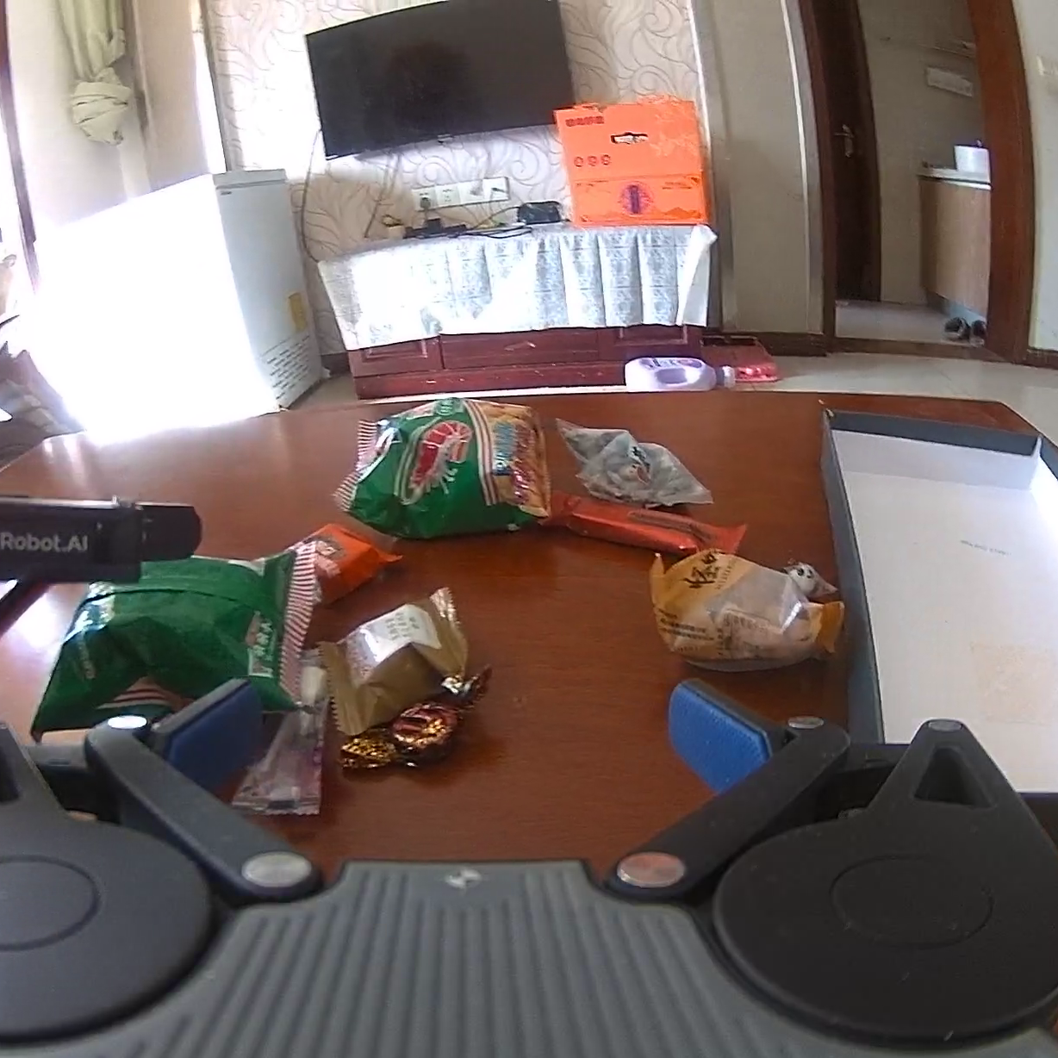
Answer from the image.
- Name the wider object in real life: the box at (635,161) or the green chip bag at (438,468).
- the box
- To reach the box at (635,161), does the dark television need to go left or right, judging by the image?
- right
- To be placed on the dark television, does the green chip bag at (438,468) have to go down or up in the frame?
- up
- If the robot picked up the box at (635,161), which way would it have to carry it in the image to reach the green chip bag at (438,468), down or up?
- down
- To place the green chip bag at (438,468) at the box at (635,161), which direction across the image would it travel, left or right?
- right
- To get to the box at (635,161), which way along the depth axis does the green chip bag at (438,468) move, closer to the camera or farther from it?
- farther
